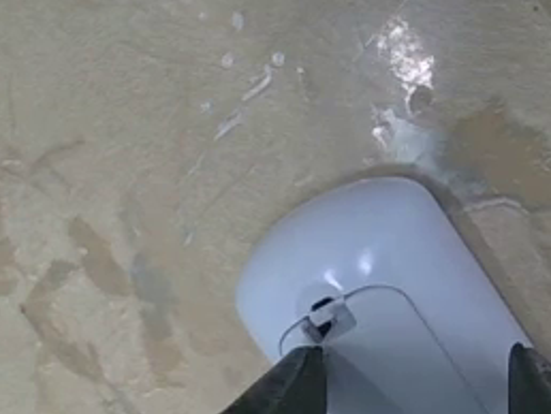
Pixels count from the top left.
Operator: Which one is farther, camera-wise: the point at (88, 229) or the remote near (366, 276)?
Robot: The point at (88, 229) is further.
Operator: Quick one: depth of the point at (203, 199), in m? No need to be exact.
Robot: Depth: 0.18 m.
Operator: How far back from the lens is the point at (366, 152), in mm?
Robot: 160 mm from the camera.
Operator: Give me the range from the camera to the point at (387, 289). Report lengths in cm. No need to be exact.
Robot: 14 cm, roughly.
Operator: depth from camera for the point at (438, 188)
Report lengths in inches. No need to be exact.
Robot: Looks like 6 in.
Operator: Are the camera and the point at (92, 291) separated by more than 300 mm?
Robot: No
